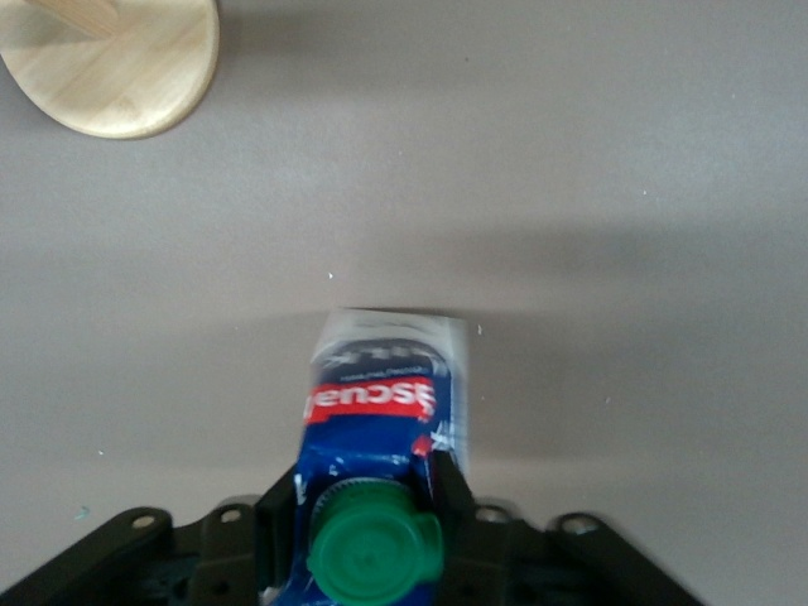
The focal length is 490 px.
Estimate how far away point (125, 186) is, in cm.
30.0
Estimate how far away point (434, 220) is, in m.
0.303
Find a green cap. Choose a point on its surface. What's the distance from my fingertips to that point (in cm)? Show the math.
Where the fingertips would meet: at (377, 493), depth ≈ 16.4 cm
Green cap: at (376, 546), depth ≈ 12.0 cm
Ahead = object depth − fingertip depth = 12.0 − 16.4 = -4.4 cm
Right of the fingertips ≈ 0.3 cm
Down from the fingertips ≈ -0.4 cm
Total distance = √(ahead² + right² + down²) = √((-4.4)² + 0.3² + (-0.4)²) = 4.4 cm
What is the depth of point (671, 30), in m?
0.279
